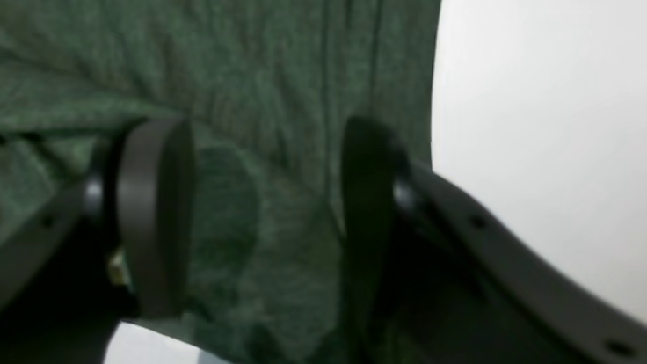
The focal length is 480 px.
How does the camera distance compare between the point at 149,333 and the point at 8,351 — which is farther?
the point at 149,333

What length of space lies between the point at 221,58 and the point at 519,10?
0.092m

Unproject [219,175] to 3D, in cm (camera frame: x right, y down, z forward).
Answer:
(-3.2, -0.2, 14.7)

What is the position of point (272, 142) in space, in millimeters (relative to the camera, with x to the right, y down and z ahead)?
(-16, -12, 151)

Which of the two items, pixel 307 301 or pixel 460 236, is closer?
pixel 460 236

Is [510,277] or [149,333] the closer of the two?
[510,277]

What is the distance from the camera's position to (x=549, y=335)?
56 millimetres

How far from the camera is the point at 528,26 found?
149 millimetres

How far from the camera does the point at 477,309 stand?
6.9cm

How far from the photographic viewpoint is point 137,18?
0.503ft

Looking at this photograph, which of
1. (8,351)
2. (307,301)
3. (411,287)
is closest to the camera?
(8,351)

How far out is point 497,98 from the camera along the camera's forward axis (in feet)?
0.497

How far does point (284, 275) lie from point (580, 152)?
0.096 metres

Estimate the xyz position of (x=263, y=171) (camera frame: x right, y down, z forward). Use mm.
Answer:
(-19, -3, 147)

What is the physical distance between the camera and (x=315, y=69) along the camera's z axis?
5.84 inches

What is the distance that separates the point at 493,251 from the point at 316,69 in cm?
9.2

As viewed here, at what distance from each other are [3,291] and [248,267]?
0.086 metres

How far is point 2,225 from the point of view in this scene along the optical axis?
15.8 cm

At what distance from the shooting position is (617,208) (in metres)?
0.151

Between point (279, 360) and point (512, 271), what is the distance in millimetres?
95

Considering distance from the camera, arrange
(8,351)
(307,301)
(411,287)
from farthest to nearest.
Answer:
(307,301), (411,287), (8,351)

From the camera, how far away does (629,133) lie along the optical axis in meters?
0.149

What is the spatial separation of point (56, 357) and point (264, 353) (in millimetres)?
81
